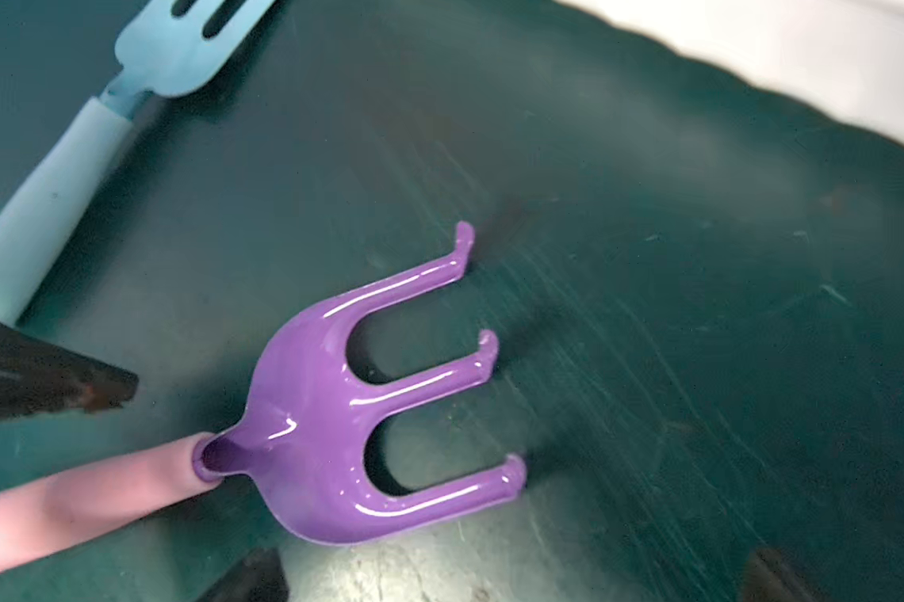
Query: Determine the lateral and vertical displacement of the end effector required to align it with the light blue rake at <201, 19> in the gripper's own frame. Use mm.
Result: Go 135 mm left and 84 mm up.
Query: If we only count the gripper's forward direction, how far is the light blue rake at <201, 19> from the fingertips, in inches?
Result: 7.9 in.
